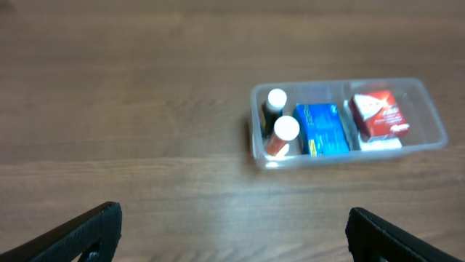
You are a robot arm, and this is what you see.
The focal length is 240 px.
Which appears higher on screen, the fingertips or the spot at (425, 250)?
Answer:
The fingertips.
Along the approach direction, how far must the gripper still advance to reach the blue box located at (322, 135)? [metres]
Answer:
0.317 m.
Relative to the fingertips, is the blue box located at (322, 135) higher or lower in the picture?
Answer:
Higher.
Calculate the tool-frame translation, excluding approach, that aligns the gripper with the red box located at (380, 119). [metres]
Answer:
Right by 0.262 m, down by 0.092 m.
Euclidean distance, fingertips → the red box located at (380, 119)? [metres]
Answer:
0.420 m.
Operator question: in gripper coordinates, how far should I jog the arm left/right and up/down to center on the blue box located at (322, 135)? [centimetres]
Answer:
Right by 16.4 cm, down by 12.5 cm.
